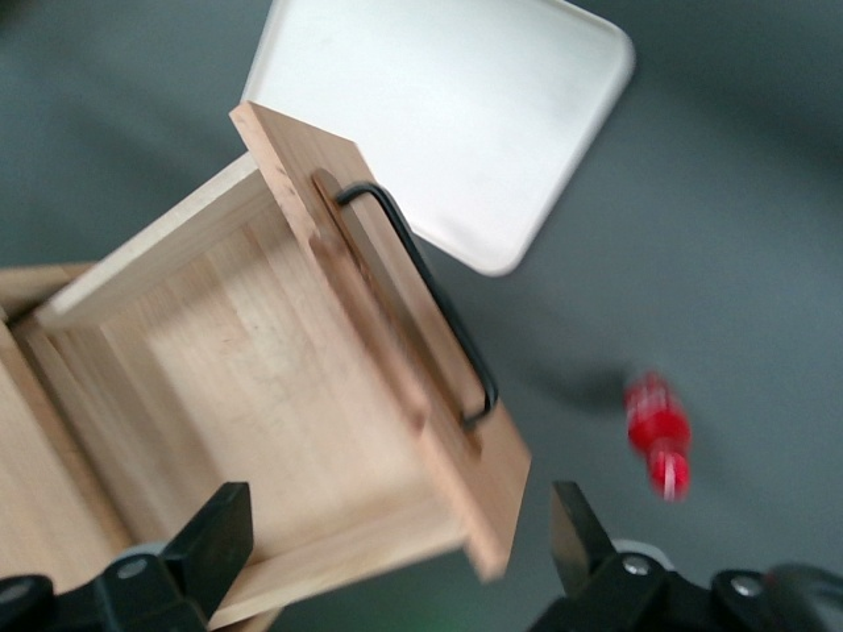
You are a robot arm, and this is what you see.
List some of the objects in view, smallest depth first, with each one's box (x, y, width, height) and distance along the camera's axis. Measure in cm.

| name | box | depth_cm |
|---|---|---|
| wooden drawer | [0, 103, 530, 524] | 37.0 |
| red bottle | [624, 371, 68, 131] | 41.0 |
| white tray | [244, 0, 390, 275] | 53.7 |

